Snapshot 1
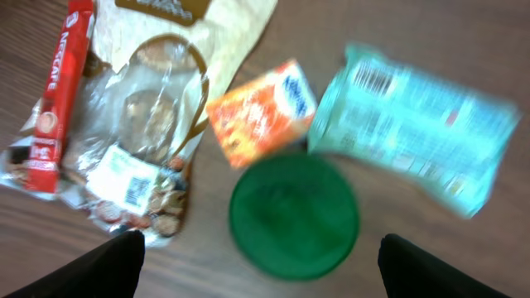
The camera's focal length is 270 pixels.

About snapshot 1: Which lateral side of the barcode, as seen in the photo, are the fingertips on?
Left.
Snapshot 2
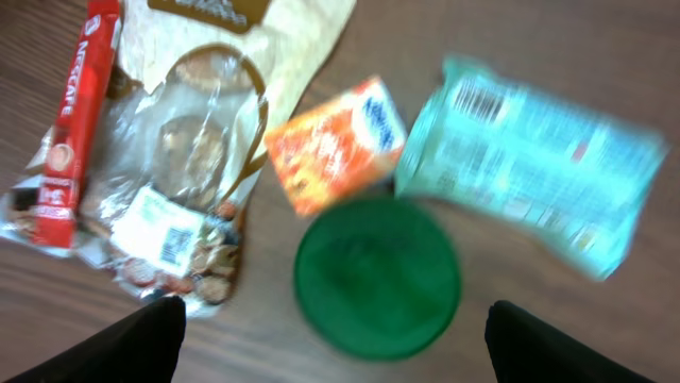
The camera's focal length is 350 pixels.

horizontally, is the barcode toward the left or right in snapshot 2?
Right.
